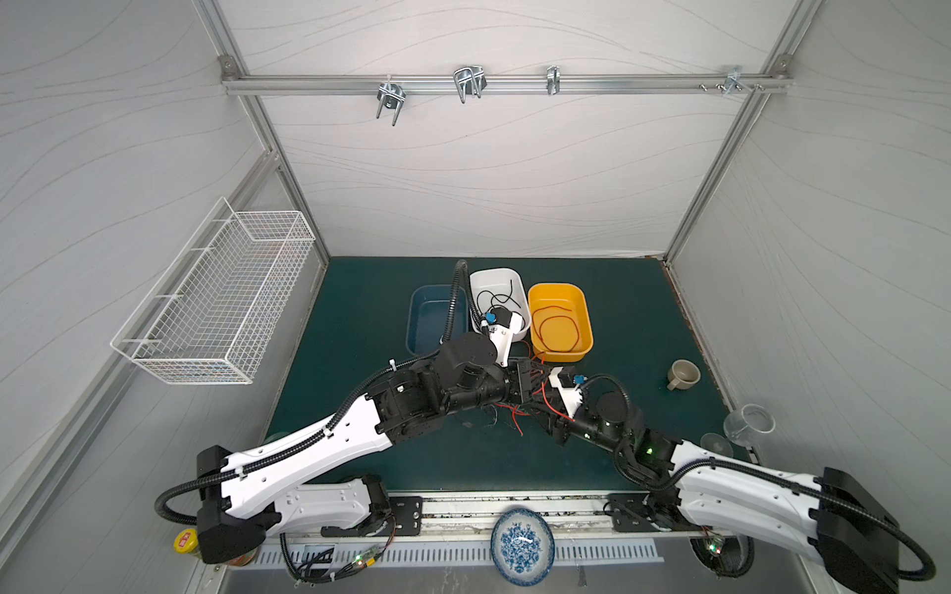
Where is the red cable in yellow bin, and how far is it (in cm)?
(539, 329), 105.0 cm
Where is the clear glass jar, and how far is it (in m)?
(738, 429), 0.722 m
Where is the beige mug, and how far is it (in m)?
(682, 374), 0.955 m
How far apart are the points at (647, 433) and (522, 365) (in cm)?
29.9
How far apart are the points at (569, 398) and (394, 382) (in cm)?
35.4
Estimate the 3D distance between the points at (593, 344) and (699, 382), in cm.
26.5
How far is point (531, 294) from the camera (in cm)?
105.9
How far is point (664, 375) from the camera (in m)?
0.96
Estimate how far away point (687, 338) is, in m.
1.05
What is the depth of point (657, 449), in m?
0.61
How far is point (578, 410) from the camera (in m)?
0.69
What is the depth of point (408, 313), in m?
1.01
